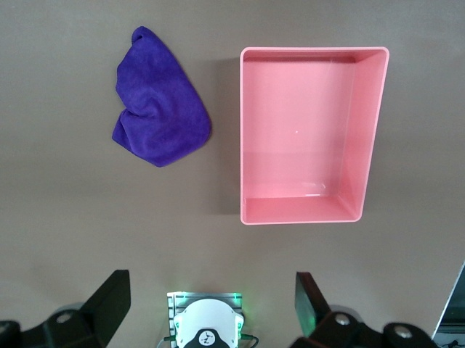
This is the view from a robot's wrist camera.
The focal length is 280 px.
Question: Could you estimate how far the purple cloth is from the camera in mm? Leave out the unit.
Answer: 557

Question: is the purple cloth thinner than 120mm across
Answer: no

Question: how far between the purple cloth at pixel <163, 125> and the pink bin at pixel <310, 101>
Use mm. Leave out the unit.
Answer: 297

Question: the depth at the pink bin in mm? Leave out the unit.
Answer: 563

